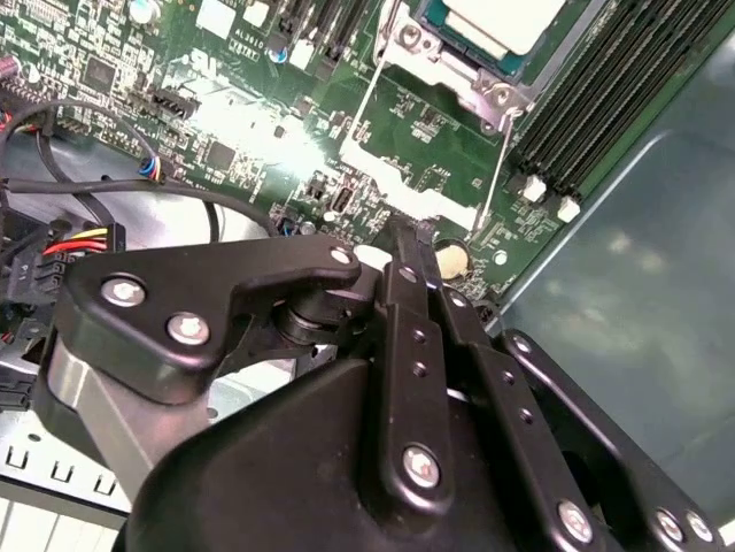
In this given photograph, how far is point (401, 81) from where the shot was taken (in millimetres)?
195

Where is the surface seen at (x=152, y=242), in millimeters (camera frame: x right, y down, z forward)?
(-117, -17, 248)

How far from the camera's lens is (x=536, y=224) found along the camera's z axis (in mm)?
229

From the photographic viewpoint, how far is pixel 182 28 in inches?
7.25

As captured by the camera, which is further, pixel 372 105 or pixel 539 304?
pixel 539 304

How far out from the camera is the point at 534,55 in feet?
0.613

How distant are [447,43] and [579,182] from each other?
89mm

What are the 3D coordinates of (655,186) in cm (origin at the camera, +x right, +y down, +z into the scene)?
(12.1, -3.6, 18.9)

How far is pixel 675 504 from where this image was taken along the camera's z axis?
0.280ft

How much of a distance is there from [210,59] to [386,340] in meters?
0.161

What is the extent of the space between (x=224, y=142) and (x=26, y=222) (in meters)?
0.085

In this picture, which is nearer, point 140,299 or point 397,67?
point 140,299

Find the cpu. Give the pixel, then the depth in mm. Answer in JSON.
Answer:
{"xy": [504, 20], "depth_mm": 175}

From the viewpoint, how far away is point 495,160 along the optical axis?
212mm

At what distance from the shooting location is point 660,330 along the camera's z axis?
0.157 m

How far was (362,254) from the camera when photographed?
0.138 m

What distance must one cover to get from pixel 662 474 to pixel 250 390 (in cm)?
13.4

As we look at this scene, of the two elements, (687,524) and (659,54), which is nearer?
(687,524)
